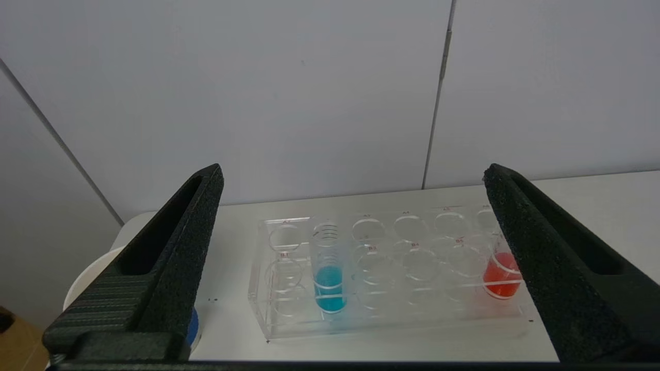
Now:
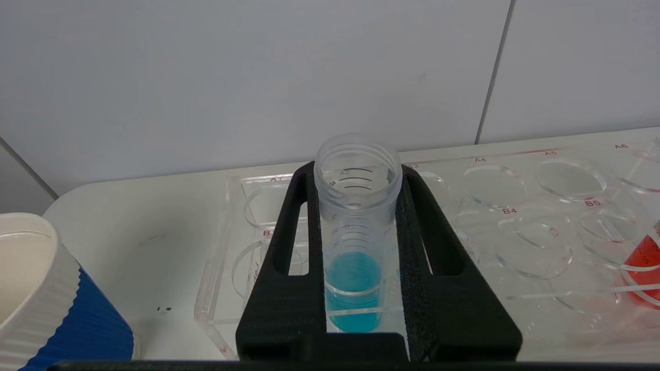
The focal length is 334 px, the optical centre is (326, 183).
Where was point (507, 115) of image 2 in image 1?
[443, 170]
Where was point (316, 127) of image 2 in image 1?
[311, 177]
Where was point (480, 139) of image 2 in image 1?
[425, 185]
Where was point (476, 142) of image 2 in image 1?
[423, 187]
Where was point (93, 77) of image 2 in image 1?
[163, 145]
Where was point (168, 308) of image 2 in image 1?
[215, 299]
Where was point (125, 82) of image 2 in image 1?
[183, 148]
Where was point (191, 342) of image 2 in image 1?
[231, 320]
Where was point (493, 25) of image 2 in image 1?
[425, 119]
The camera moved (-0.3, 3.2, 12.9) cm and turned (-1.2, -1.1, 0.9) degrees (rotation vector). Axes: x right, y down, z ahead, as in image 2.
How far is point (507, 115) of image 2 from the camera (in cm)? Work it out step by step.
Match in image 1: (443, 170)
Lens distortion: small
With the camera's turn undone = (443, 170) rotated by (1.2, 1.1, -0.9) degrees = (450, 161)
Disparity in x = 450 - 507 = -57 px
Pixels from centre = 450 - 326 = 124 px
Depth = (focal length × move right - pixels from centre × move ahead) / disparity = (334 × (-0.3) - 124 × 12.9) / (-57) = (-100.2 - 1599.6) / (-57) = -1699.8 / (-57) = 29.8 cm
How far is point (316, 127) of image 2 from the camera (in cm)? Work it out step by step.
Match in image 1: (311, 177)
Lens distortion: small
With the camera's turn undone = (311, 177) rotated by (1.2, 1.1, -0.9) degrees = (317, 170)
Disparity in y = 170 - 127 = 43 px
Pixels from centre = 170 - 183 = -13 px
Depth = (focal length × move down - pixels from centre × move ahead) / disparity = (334 × 3.2 - (-13) × 12.9) / 43 = (1068.8 - (-167.7)) / 43 = 1236.5 / 43 = 28.8 cm
